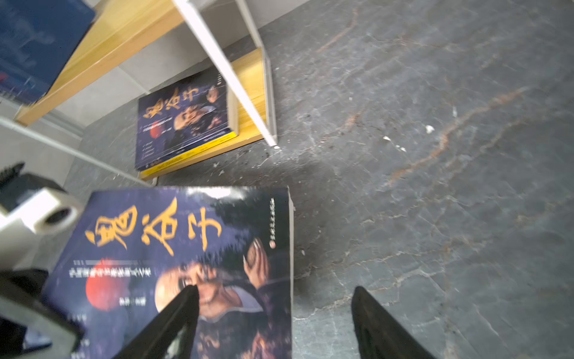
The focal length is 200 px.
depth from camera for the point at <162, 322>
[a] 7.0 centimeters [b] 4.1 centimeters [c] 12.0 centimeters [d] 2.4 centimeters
[a]

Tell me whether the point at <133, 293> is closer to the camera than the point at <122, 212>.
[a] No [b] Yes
[b]

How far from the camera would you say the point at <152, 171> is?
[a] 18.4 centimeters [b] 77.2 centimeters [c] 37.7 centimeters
[c]

